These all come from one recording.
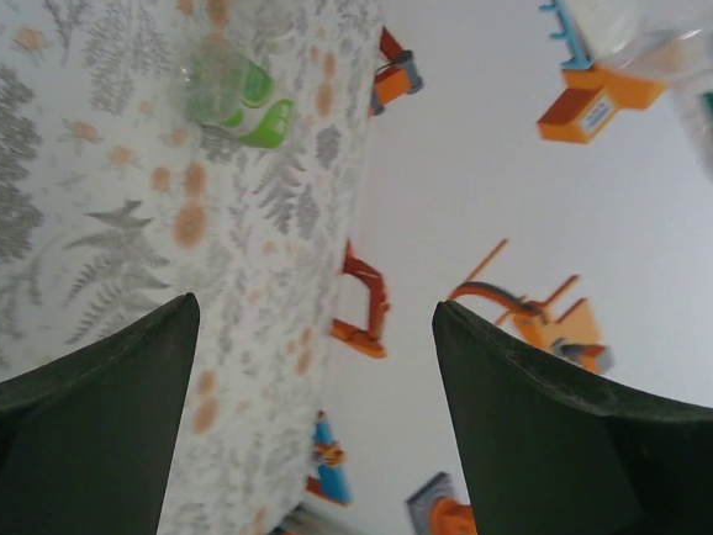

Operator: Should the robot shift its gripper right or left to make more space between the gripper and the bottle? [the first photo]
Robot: right
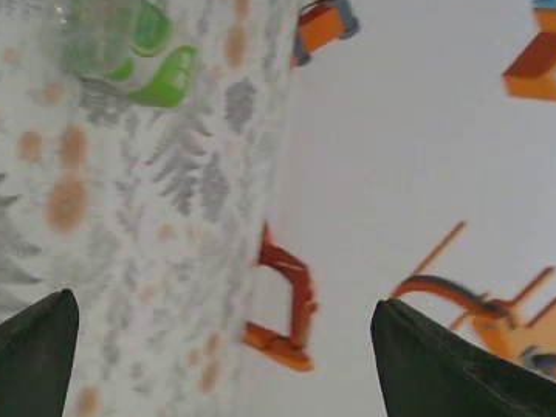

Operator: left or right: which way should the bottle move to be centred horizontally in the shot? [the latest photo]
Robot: right
